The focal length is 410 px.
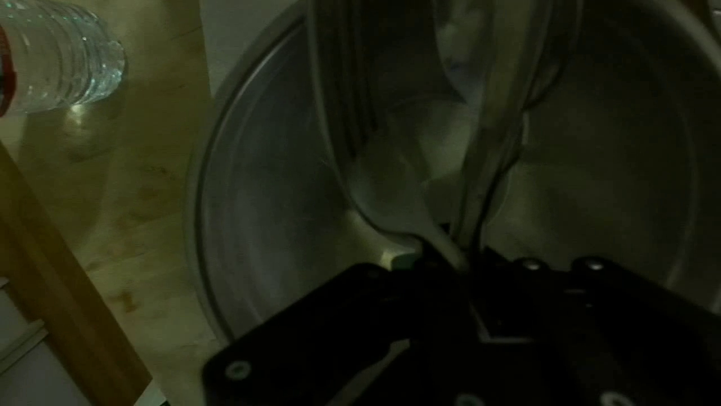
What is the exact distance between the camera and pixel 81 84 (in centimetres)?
25.5

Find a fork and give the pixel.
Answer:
(329, 73)

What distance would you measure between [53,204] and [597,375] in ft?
1.283

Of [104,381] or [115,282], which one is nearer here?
[115,282]

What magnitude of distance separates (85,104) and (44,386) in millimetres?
1598

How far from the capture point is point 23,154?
32.0 cm

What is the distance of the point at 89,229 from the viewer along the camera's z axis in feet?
1.113

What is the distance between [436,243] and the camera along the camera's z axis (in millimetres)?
143

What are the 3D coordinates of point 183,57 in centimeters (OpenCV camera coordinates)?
(-12.6, -10.4, 29.1)

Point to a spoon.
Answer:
(388, 189)

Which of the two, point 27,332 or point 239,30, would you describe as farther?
point 27,332

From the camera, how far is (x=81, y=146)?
12.44 inches

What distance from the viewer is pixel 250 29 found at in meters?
0.283

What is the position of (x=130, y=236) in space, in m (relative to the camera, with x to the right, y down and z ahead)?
(-0.191, 0.026, 0.340)

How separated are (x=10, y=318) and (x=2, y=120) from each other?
1.477 m

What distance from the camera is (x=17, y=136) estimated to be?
1.035 ft

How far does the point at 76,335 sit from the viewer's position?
4.776 ft

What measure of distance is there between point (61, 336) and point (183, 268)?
1492 mm

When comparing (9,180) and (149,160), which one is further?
(9,180)
